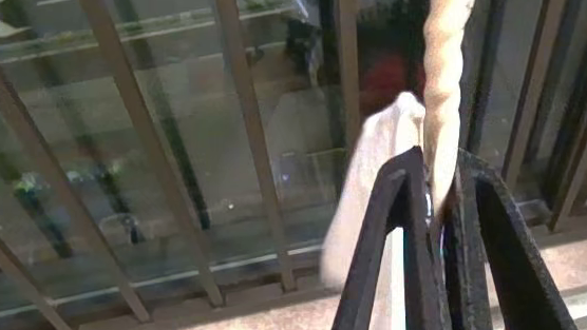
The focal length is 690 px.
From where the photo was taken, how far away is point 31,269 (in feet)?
3.745

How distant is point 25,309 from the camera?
47.97 inches

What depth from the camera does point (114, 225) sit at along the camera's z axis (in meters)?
1.092

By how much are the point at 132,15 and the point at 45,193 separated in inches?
13.34

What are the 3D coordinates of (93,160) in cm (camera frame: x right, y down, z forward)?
(-26.8, -0.4, 96.7)

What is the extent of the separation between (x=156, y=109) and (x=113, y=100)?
0.053 metres

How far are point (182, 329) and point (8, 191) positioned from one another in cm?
45.0

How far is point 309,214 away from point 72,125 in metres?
0.418

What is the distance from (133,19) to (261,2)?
0.143m

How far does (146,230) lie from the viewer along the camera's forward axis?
1112mm

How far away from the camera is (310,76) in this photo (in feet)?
3.000

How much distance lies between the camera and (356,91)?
93.5 centimetres

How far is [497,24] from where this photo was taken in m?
0.890

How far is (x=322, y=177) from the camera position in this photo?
1.092 meters

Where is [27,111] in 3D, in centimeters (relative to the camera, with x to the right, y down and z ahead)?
(-31.9, -6.4, 87.8)

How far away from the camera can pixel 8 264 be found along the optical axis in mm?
1084

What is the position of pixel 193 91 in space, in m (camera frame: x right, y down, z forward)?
(-0.125, -0.093, 0.900)

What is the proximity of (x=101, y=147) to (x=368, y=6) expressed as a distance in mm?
399
